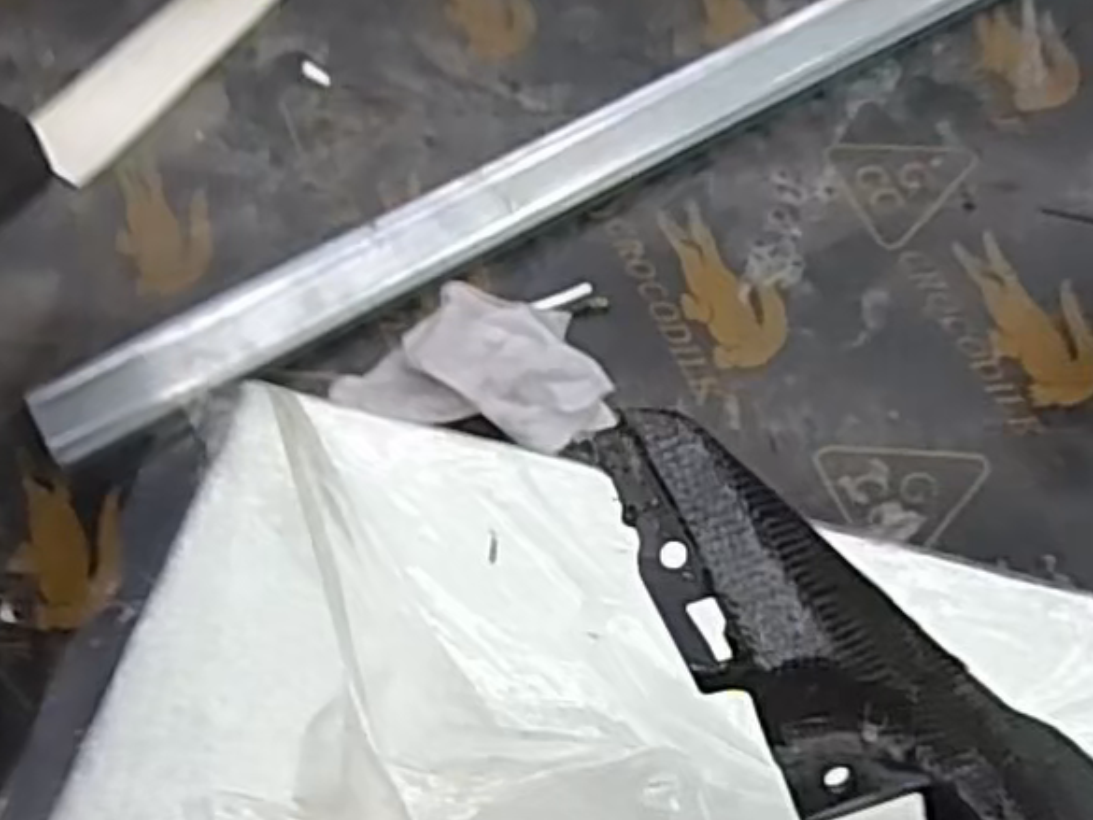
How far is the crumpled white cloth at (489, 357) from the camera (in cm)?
65.4
